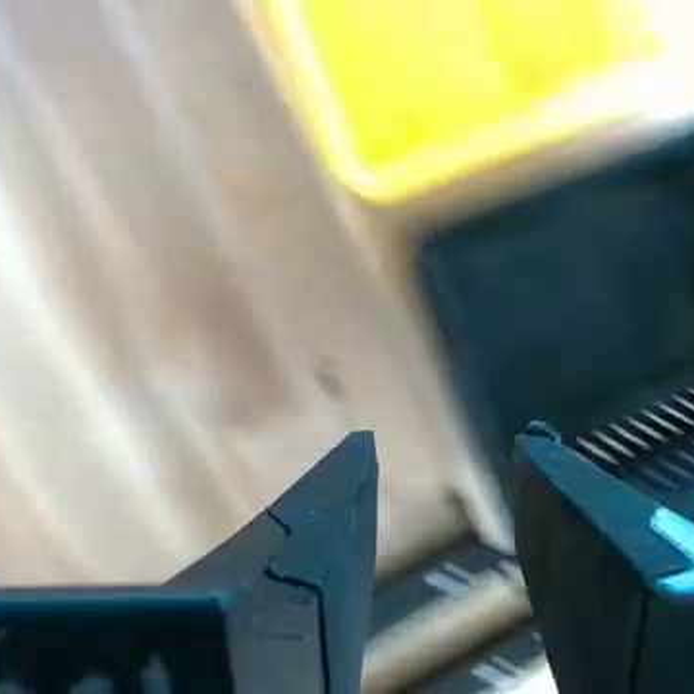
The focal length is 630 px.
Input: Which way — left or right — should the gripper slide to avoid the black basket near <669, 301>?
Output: left
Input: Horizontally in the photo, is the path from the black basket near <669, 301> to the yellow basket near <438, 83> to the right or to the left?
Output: left
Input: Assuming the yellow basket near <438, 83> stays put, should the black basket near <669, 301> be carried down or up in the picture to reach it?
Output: up
